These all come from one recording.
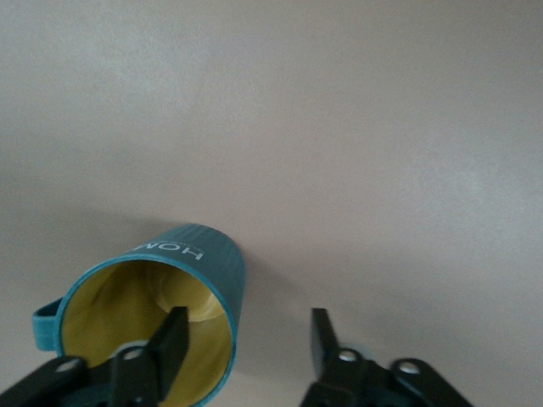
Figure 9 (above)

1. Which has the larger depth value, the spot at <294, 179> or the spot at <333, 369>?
the spot at <294, 179>
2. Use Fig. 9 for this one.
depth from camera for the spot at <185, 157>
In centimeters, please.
23.1 centimetres
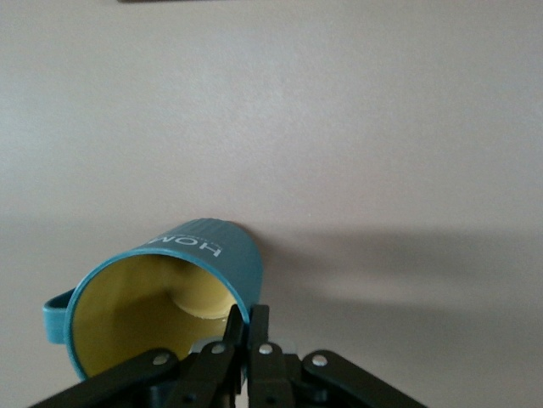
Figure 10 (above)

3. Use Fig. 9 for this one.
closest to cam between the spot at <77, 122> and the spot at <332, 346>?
the spot at <332, 346>
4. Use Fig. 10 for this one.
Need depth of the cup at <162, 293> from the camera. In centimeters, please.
22.4 centimetres
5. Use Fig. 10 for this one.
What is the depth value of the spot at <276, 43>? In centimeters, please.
22.7 centimetres
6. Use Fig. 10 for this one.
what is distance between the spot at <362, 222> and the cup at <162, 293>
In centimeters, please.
14.6 centimetres
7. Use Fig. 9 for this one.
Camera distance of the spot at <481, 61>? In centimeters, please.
22.5 centimetres
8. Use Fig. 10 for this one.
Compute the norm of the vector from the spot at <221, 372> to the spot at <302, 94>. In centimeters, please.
18.2 centimetres
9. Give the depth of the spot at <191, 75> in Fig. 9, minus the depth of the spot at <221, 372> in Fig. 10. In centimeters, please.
12.0 centimetres
